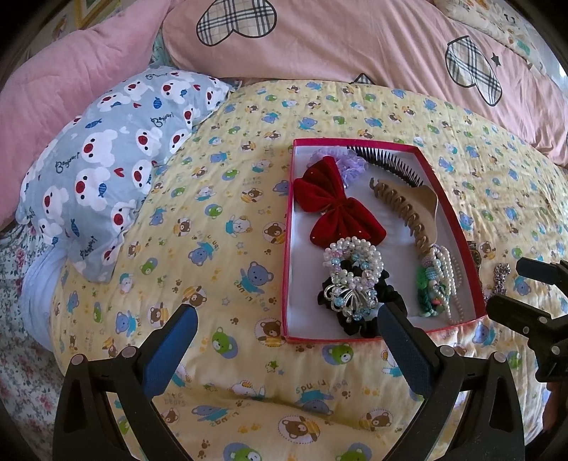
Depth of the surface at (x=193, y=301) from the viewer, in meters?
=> 0.211
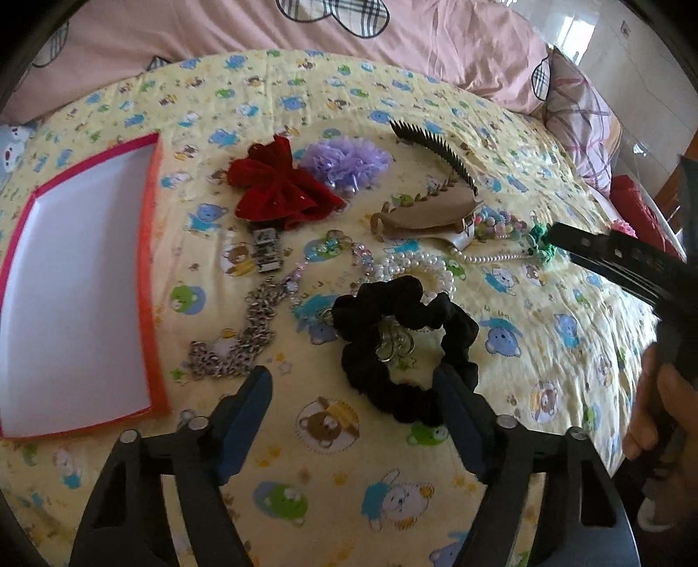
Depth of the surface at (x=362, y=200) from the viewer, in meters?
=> 0.185
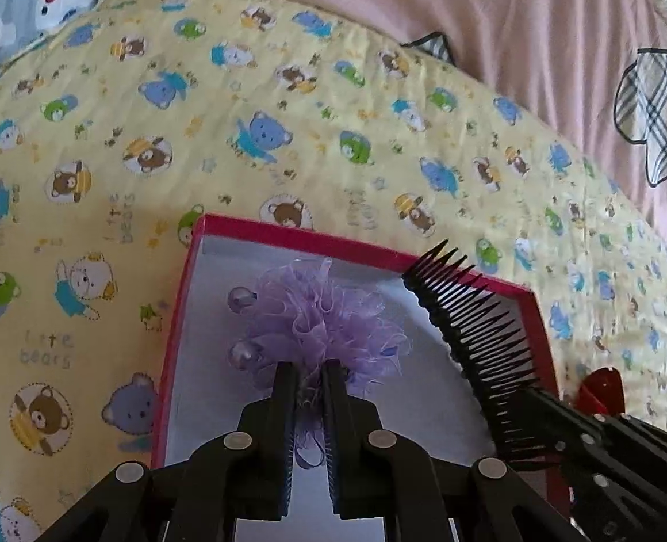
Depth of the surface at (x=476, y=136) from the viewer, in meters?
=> 0.275
